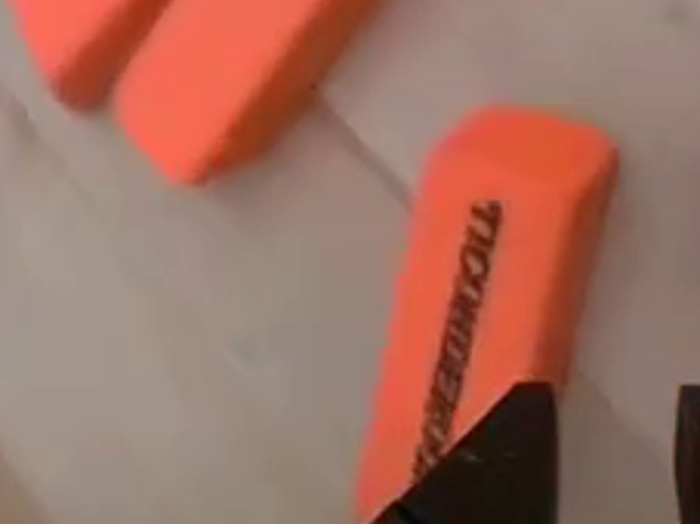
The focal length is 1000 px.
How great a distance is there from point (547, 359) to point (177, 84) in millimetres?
65

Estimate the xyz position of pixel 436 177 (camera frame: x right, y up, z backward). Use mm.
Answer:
(11, 10, -119)

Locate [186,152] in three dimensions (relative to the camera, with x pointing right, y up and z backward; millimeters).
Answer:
(-22, 15, -147)

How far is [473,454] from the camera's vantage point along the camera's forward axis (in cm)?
8.5

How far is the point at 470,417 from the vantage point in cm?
11.9

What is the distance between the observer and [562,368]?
4.78 inches

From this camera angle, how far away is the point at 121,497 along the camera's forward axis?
0.574ft

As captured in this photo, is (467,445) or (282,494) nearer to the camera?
(467,445)

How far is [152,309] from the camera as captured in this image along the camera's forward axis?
168 mm

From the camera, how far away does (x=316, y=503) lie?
0.150 meters

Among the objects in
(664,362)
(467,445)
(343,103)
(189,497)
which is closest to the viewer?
(467,445)

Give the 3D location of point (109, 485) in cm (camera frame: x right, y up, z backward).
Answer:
(-3.9, -3.8, -17.7)

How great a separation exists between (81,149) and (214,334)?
0.041 m

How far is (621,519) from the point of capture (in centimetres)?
12.0

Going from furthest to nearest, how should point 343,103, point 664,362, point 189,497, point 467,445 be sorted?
point 189,497
point 343,103
point 664,362
point 467,445

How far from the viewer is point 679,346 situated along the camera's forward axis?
4.52 inches

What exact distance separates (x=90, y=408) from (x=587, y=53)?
0.346 ft

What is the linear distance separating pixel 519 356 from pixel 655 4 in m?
0.045

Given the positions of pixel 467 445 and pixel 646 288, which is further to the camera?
pixel 646 288

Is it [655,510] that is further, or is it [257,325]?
[257,325]

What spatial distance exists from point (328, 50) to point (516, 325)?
5.0 centimetres

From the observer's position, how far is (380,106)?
0.139 meters
